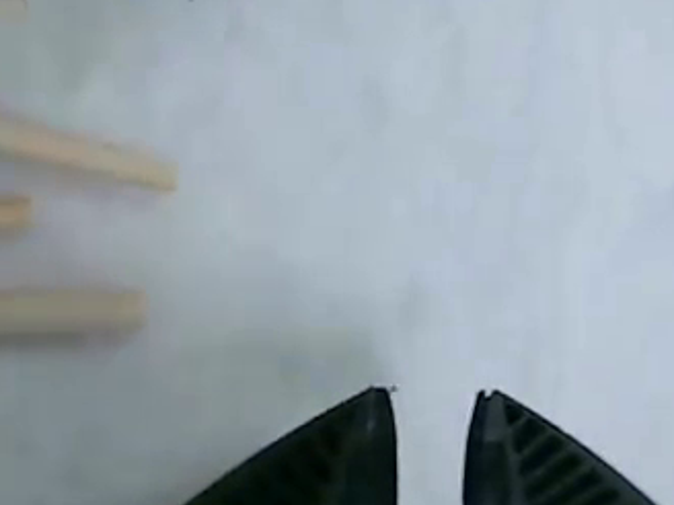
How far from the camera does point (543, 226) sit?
17.1 centimetres

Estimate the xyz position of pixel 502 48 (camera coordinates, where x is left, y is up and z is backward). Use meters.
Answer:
(-0.031, 0.038, -0.171)

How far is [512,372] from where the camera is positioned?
168 millimetres

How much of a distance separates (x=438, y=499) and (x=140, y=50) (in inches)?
3.62

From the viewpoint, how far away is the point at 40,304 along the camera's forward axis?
0.149 metres

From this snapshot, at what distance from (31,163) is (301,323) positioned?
4.9 cm

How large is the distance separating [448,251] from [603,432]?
0.154ft

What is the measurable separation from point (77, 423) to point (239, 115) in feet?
0.184

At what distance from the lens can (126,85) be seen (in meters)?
0.156

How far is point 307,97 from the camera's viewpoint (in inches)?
6.40

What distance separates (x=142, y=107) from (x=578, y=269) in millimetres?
83

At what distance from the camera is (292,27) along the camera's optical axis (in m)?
0.163

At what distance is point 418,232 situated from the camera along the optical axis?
0.543ft

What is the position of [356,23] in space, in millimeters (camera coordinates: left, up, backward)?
(-4, 40, -166)

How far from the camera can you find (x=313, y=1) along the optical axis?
0.164 m

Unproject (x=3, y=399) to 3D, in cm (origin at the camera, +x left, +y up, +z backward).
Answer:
(5.1, -2.3, -15.0)

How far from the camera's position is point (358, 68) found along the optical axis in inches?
6.49
